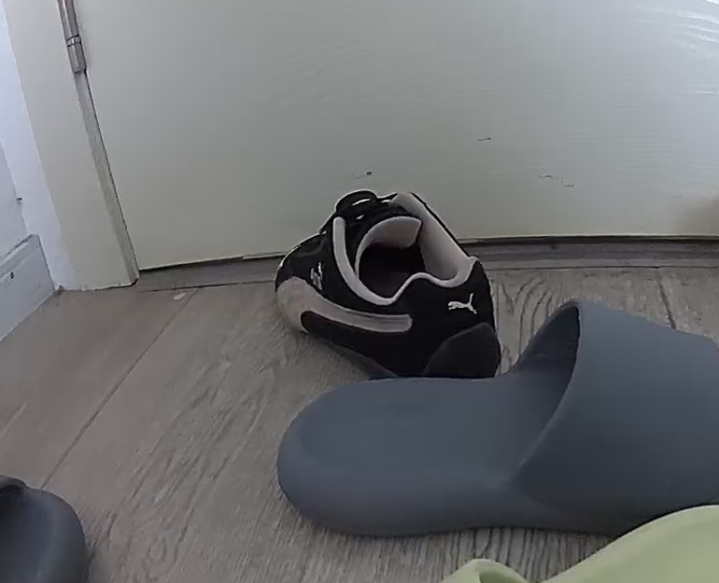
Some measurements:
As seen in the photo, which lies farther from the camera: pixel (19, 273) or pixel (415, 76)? Pixel (19, 273).
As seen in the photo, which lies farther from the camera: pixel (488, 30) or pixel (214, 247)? Pixel (214, 247).
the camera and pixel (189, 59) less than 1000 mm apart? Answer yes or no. Yes.
